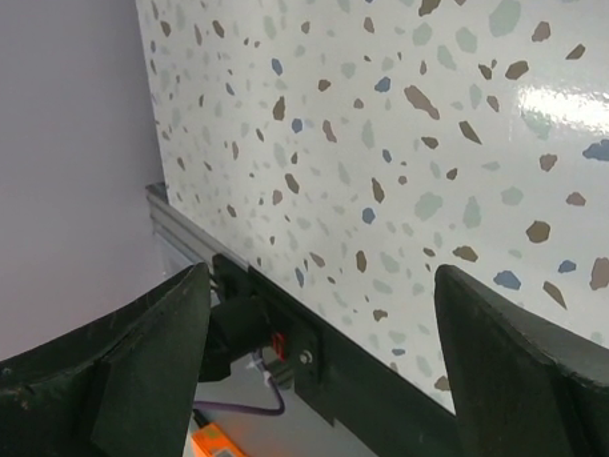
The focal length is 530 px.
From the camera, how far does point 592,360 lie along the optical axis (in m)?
0.078

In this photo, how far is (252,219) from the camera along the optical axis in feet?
1.820

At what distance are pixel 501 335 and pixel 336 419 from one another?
1.588ft

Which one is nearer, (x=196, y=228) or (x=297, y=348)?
(x=297, y=348)

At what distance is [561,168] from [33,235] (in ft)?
2.112

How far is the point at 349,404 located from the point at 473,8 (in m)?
0.378

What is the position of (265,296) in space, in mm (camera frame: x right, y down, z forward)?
(-41, 73, 569)

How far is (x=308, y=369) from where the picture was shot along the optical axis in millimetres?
545

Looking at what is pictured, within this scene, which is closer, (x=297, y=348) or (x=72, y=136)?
(x=297, y=348)

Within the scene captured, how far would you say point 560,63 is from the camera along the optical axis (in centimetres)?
24.9

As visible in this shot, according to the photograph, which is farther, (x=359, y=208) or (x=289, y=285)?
(x=289, y=285)

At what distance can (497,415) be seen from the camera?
0.306 ft

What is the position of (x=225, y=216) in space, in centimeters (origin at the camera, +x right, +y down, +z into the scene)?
(-8.9, -1.4, 60.5)

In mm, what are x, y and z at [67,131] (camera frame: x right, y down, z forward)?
(-296, -122, 661)

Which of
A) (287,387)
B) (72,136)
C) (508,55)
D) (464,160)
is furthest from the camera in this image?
(72,136)

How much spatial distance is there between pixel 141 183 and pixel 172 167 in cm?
9.9

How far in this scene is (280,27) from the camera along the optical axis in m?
0.412

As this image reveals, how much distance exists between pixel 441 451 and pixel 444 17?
329 millimetres

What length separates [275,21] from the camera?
0.414 meters

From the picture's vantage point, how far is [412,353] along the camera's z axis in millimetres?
419

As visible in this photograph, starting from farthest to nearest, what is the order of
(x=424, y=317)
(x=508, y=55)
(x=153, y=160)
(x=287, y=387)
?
(x=153, y=160) → (x=287, y=387) → (x=424, y=317) → (x=508, y=55)

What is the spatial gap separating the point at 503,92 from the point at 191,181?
44.6 cm

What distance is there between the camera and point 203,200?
63.9 cm
